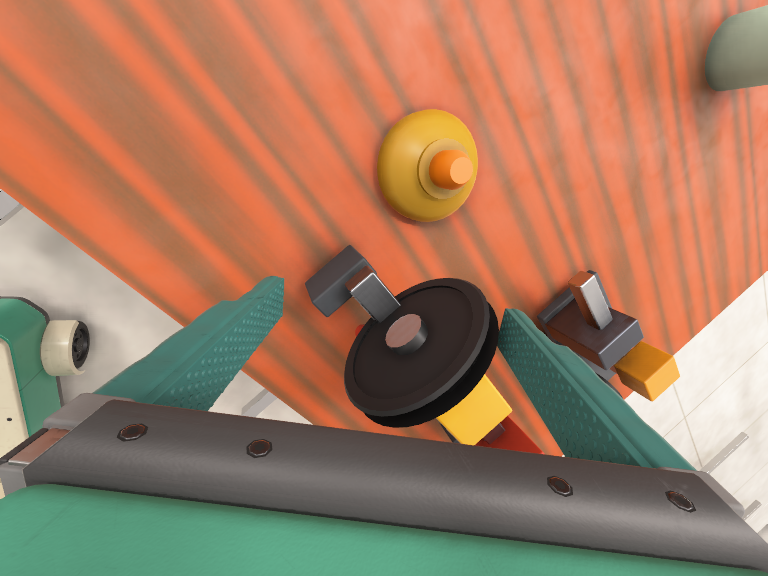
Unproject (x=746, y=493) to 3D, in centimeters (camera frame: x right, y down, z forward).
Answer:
(291.3, 165.1, 282.9)

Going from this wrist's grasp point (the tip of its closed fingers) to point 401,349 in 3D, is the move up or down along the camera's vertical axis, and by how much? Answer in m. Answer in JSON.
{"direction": "down", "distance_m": 0.022}

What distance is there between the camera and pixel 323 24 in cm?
24.2

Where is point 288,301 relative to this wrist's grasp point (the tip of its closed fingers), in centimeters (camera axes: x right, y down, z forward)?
(-8.6, -0.2, 9.2)

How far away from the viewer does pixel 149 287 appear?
0.261 metres

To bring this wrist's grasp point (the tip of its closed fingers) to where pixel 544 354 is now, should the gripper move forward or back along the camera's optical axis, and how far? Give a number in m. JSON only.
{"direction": "back", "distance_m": 0.056}

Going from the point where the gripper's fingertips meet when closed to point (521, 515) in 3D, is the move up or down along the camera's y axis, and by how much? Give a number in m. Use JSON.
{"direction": "down", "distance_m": 0.026}

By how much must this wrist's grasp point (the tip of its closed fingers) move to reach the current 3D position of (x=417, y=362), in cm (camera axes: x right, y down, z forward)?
(1.4, 2.8, -0.9)

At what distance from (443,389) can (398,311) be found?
8.4cm

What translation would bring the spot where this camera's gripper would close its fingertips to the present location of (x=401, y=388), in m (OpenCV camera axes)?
(0.004, 0.041, -0.016)

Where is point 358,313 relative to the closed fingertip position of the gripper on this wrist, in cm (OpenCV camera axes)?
(-2.9, 1.0, 11.7)

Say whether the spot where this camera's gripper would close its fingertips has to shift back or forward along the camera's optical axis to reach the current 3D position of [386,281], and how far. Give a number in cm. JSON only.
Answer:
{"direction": "forward", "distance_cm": 11.6}

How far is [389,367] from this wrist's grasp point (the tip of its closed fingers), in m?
0.034

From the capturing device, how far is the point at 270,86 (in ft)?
0.800

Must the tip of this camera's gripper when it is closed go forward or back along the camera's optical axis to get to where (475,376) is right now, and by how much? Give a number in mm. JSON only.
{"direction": "back", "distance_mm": 24}

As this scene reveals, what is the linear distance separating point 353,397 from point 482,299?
0.094m

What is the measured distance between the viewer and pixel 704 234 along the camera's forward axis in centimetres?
44.7

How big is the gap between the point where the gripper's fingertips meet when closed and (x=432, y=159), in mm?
126

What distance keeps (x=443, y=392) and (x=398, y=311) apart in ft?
0.278

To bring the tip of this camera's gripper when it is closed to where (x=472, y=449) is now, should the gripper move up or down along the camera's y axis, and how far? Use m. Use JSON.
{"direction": "down", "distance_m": 0.020}
